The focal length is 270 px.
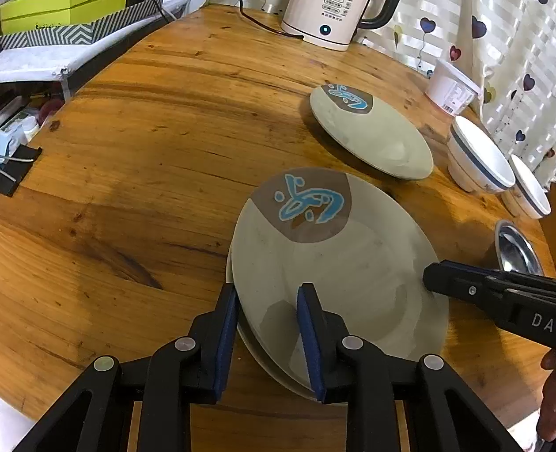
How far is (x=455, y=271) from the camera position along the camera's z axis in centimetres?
14.1

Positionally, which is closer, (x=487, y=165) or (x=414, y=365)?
(x=414, y=365)

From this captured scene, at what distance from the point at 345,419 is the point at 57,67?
46.6 centimetres

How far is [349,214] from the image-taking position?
0.583 feet

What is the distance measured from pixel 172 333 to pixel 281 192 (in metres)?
0.099

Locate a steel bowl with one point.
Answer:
(517, 249)

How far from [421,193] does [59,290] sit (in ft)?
1.019

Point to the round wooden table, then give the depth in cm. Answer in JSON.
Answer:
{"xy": [113, 191], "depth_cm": 15.8}

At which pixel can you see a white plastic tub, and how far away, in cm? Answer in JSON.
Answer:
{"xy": [451, 88], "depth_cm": 39.2}

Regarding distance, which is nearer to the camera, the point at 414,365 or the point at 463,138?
the point at 414,365

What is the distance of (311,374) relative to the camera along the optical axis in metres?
0.078

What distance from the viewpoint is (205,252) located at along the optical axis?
0.155 m

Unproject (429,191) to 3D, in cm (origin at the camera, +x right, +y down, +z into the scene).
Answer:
(16.2, -3.7, 25.7)

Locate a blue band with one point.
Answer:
[478,156]

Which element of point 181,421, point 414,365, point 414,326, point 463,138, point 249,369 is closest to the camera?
point 181,421

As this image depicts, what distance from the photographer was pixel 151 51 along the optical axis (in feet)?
0.889

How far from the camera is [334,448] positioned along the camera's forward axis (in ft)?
0.365

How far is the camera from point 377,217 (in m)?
0.184

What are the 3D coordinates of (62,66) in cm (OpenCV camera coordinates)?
(-28.1, -21.1, 22.4)

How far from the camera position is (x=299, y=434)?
11.3 cm

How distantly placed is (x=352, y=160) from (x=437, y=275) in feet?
0.439
